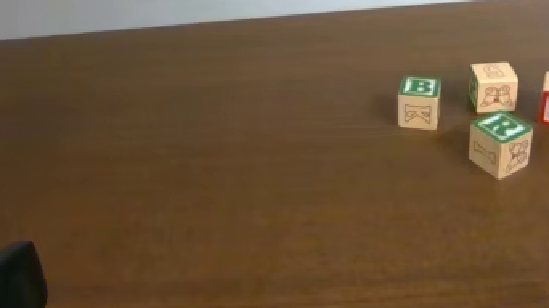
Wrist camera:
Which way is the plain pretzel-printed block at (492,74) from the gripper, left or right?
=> right
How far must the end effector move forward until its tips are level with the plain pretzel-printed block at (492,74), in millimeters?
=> 298 mm
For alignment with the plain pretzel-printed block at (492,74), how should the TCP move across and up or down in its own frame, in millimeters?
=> 147 mm to the right, 102 mm down
